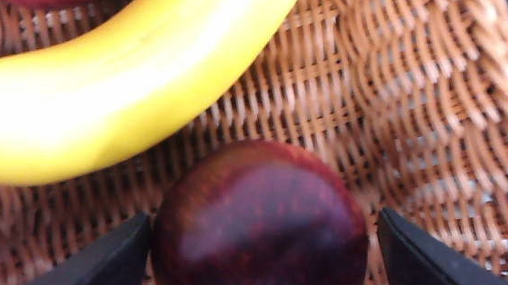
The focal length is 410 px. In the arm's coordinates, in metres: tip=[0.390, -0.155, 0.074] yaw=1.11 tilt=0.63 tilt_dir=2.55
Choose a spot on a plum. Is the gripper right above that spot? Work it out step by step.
Plum: pixel (259, 240)
Going straight down, the gripper lands at: (269, 222)
Error right in the picture: about -0.004 m
Error up in the picture: about -0.004 m
Picture right, in the arm's axes = (cos(yaw), sin(yaw)) = (cos(1.11), sin(1.11)) = (0.445, 0.896)
Picture up, in the arm's axes = (-sin(yaw), cos(yaw)) = (-0.896, 0.445)
Move = error right * picture right + error up * picture up = -0.004 * (0.445, 0.896) + (-0.004) * (-0.896, 0.445) = (0.002, -0.005) m
New position = tip + move = (0.390, -0.155) + (0.002, -0.005) = (0.392, -0.160) m
Length of the move = sqrt(0.002^2 + (-0.005)^2) = 0.005 m
Lined up (within 0.02 m)? 0.005 < 0.02, so yes
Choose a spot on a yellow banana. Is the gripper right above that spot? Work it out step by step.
Yellow banana: pixel (150, 59)
Going straight down, the gripper lands at: (269, 222)
Error right in the picture: about -0.036 m
Error up in the picture: about 0.047 m
Picture right, in the arm's axes = (cos(yaw), sin(yaw)) = (cos(1.11), sin(1.11)) = (0.445, 0.896)
Picture up, in the arm's axes = (-sin(yaw), cos(yaw)) = (-0.896, 0.445)
Move = error right * picture right + error up * picture up = -0.036 * (0.445, 0.896) + 0.047 * (-0.896, 0.445) = (-0.058, -0.011) m
New position = tip + move = (0.390, -0.155) + (-0.058, -0.011) = (0.332, -0.166) m
Length of the move = sqrt((-0.058)^2 + (-0.011)^2) = 0.059 m
Lined up (within 0.02 m)? 0.059 >= 0.02, so no
